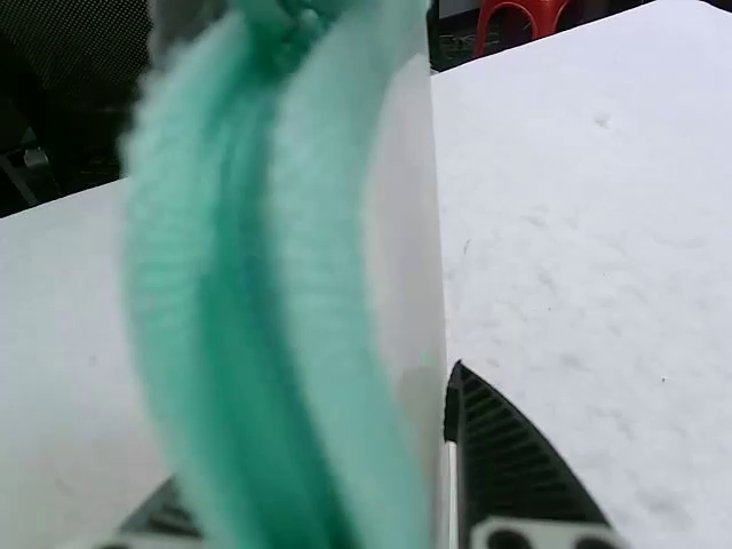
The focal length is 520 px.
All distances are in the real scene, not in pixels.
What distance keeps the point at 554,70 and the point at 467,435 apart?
515 mm

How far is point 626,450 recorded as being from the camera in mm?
246

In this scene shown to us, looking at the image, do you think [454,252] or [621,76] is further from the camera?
[621,76]

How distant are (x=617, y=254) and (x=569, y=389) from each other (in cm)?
11.4

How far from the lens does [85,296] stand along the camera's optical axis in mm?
350

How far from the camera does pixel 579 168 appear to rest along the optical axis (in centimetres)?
40.7

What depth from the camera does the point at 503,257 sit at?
34.5cm

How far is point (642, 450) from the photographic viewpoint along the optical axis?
0.245 metres

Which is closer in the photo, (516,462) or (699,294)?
(516,462)

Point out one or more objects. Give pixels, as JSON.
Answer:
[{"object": "pouch", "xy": [287, 287]}]

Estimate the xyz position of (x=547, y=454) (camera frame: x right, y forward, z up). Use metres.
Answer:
(0.033, 0.095, -0.033)

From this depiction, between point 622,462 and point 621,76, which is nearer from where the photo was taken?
point 622,462

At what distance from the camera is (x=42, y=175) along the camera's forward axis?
70.8 cm

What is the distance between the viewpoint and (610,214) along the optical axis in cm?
36.6

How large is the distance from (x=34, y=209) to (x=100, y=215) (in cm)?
6.1

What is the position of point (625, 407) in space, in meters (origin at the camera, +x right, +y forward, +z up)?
(0.130, 0.261, -0.066)

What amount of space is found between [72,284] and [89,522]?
176 mm

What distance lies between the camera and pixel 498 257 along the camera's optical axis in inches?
13.59
